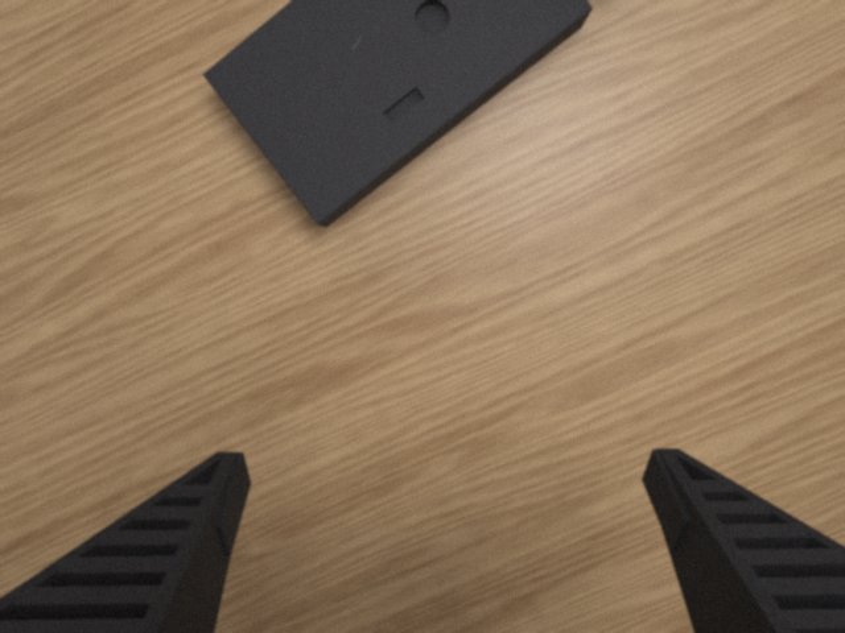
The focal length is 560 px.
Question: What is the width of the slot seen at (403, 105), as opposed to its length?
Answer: 0.5 centimeters

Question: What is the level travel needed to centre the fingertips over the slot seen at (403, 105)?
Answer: 10.0 centimeters

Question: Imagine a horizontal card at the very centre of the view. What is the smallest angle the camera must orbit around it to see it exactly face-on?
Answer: 5 deg

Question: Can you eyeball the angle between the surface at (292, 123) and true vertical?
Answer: 90 deg

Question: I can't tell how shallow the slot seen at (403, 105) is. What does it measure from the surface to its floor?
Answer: 0.3 centimeters

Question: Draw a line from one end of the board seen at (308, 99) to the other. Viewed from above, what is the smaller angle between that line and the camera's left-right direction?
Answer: 37 deg

